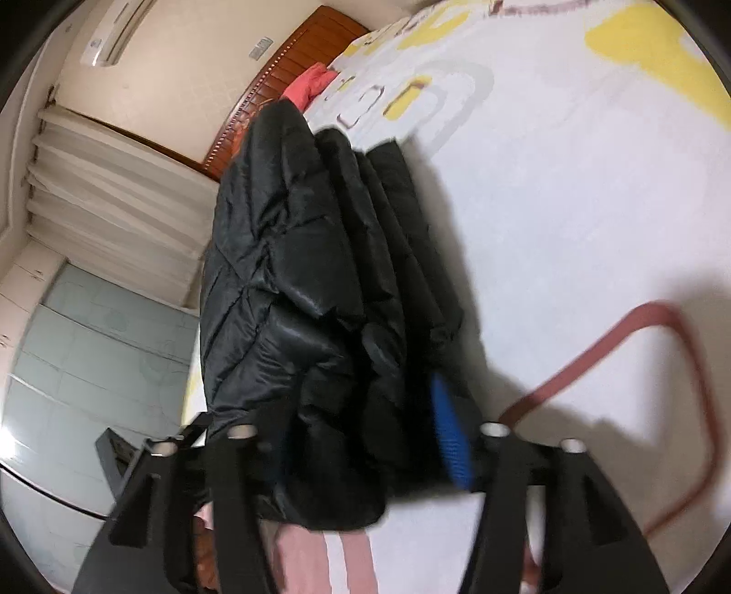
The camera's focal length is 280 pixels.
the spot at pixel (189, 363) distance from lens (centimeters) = 197.4
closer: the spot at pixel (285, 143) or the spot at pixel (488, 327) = spot at pixel (488, 327)
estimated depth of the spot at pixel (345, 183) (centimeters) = 14.4
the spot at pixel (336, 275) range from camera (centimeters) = 10.9
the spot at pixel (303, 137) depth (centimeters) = 14.5
